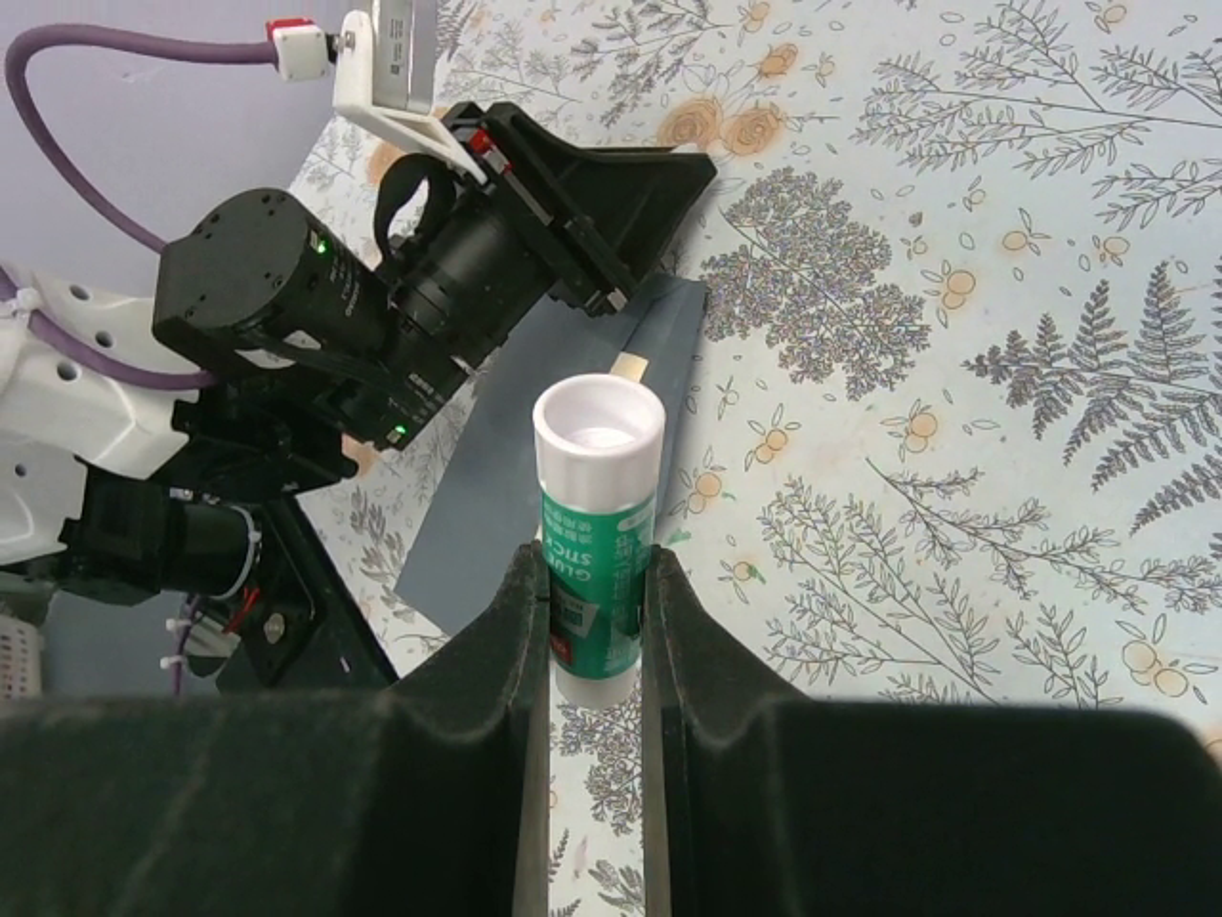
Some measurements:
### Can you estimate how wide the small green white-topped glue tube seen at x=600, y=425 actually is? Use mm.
It measures about 18 millimeters.

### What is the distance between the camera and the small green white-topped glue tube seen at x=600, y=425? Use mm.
Roughly 116 millimeters from the viewpoint.

